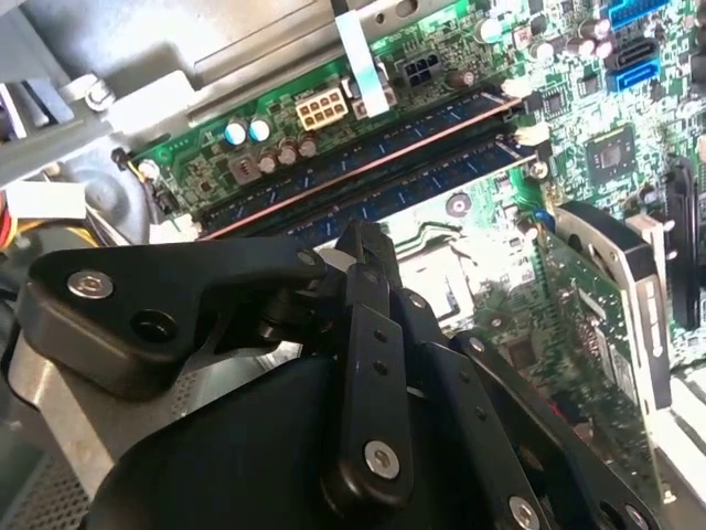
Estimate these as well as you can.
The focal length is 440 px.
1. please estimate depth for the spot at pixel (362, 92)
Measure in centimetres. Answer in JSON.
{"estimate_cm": 15.9}
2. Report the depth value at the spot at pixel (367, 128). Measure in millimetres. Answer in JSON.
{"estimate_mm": 185}
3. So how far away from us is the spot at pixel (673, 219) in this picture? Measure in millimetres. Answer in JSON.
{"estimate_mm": 208}
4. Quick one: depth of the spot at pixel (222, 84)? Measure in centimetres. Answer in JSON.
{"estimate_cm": 18.3}
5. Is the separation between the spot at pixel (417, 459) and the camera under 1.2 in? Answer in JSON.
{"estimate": false}
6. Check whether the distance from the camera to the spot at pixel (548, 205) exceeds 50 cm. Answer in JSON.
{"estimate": false}
